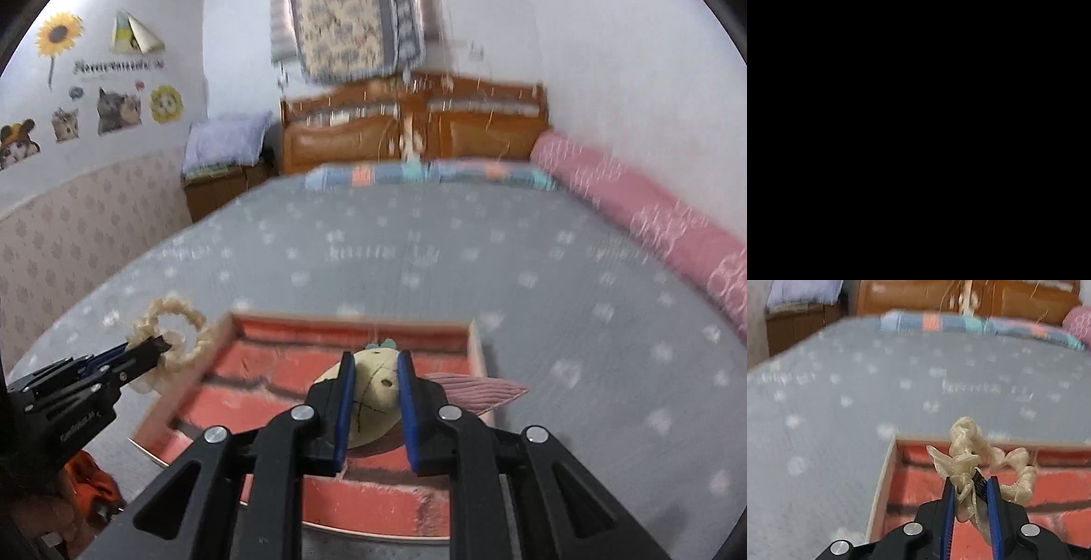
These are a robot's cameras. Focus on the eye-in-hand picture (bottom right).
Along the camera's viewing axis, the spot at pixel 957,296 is 1.56 m out.
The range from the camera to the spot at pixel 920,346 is 0.96 m.
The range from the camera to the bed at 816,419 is 0.44 m.
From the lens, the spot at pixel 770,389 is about 0.58 m away.
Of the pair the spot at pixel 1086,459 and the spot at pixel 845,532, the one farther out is the spot at pixel 1086,459.
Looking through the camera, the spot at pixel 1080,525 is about 0.22 m away.
